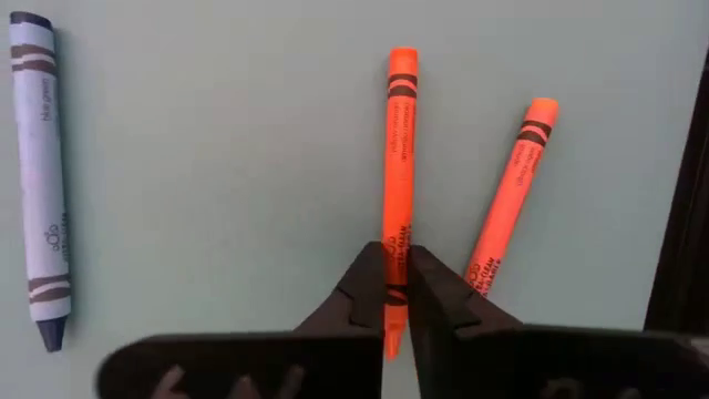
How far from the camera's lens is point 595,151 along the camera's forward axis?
0.115 m

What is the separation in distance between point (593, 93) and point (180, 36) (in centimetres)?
12.6

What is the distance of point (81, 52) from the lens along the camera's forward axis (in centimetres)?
10.0

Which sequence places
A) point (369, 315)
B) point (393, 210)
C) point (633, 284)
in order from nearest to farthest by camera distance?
1. point (369, 315)
2. point (393, 210)
3. point (633, 284)

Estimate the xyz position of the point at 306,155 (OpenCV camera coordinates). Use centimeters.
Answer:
(-1.6, -1.3, 10.7)

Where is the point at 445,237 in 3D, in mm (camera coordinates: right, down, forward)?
(27, 11, 113)

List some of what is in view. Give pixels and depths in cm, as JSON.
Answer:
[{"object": "orange crayon", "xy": [396, 166], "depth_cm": 9.9}, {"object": "grey-blue crayon", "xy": [40, 176], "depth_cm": 9.5}]

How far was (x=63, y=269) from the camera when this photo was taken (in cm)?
10.0

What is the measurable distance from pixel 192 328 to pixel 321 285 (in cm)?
4.1

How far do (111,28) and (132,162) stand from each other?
3.8 centimetres

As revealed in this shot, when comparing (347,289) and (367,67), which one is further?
(367,67)

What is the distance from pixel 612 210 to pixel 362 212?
3.25 inches

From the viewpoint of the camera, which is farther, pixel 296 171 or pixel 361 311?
pixel 296 171

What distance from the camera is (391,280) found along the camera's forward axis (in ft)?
0.322

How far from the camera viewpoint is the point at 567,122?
11.4cm

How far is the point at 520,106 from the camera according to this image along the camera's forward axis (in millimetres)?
112

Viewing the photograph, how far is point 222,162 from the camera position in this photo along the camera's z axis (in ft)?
0.344

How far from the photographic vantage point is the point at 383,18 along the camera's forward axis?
106 mm
